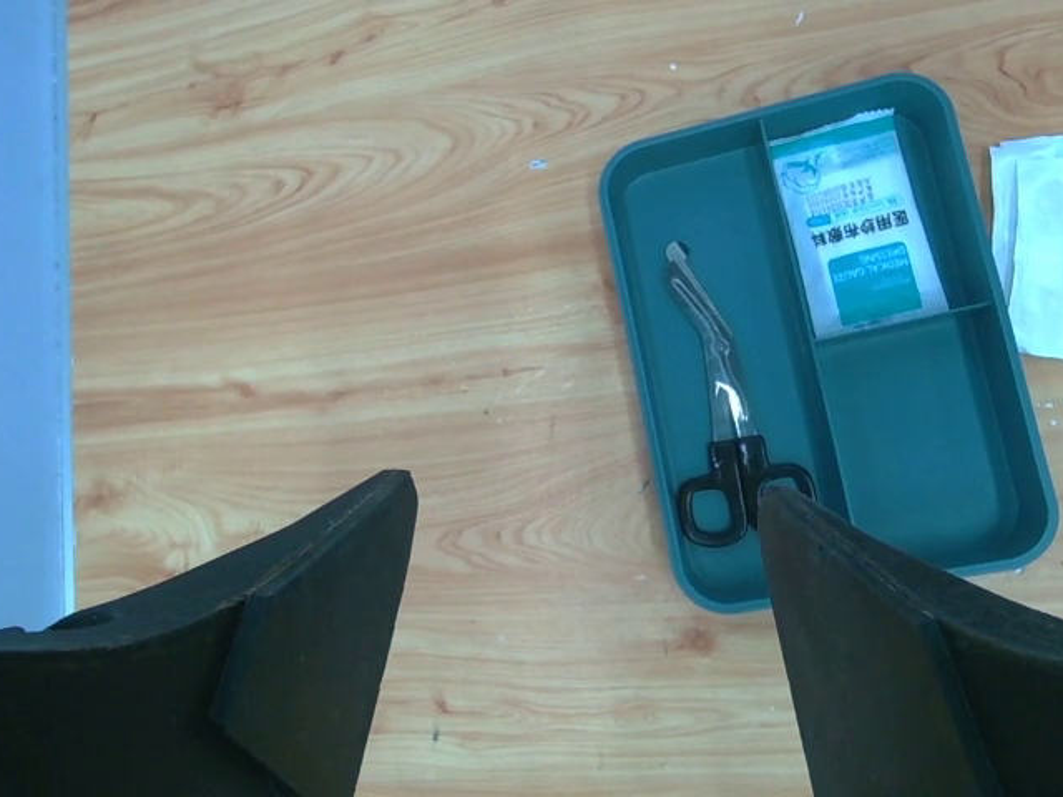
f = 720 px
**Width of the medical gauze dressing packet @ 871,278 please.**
5.6 cm

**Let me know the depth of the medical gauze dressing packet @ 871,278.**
32.4 cm

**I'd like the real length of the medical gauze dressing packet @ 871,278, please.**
9.6 cm

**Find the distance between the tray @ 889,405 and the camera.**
32.4 cm

